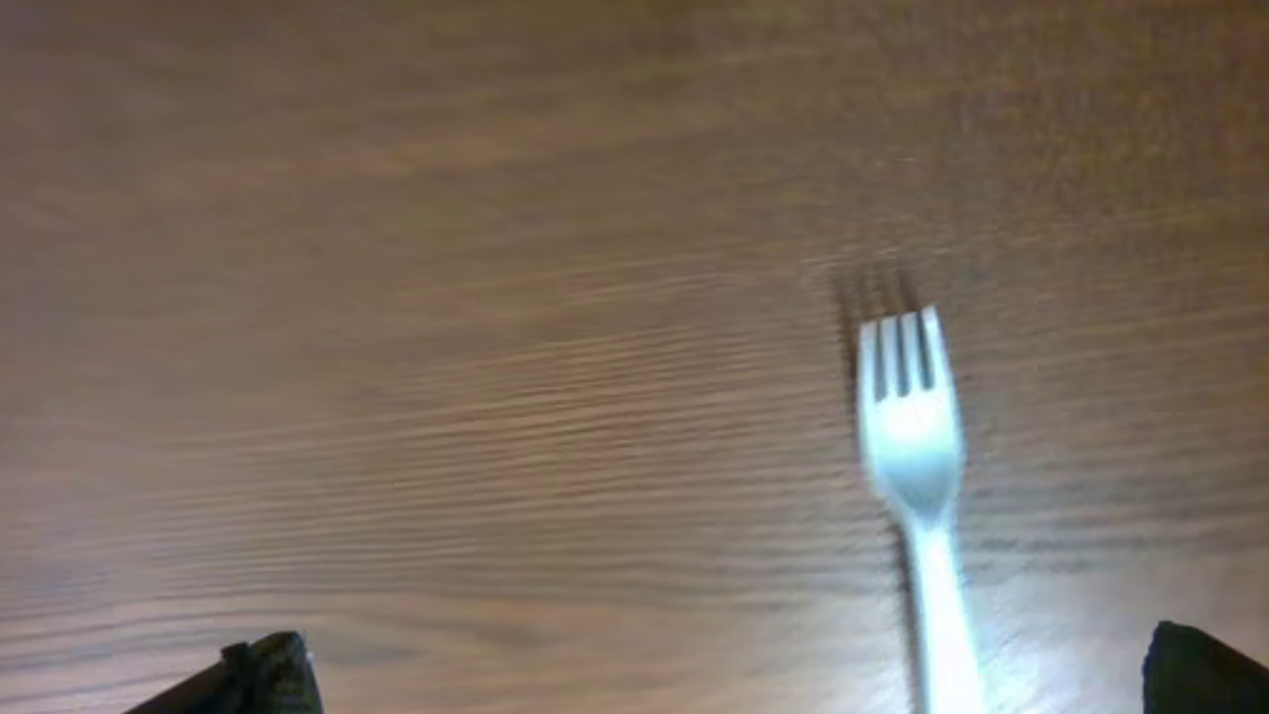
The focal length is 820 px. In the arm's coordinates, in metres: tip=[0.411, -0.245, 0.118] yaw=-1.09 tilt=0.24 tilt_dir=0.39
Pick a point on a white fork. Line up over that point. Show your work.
White fork: at (913, 448)
Going straight down, the gripper lands at: (700, 423)
Error right in the picture ≈ 0.056 m
Error up in the picture ≈ -0.005 m
Picture right, in the arm's axes = (cos(yaw), sin(yaw)) = (cos(-1.09), sin(-1.09)) = (0.462, -0.887)
Picture up, in the arm's axes = (-sin(yaw), cos(yaw)) = (0.887, 0.462)
Move = error right × picture right + error up × picture up = 0.056 × (0.462, -0.887) + (-0.005) × (0.887, 0.462) = (0.021, -0.052) m
Goal = tip + move = (0.411, -0.245) + (0.021, -0.052) = (0.432, -0.297) m
Distance to move = √(0.021² + (-0.052)²) = 0.056 m
Lined up before the move (within 0.02 m)? 0.056 ≥ 0.02, so no
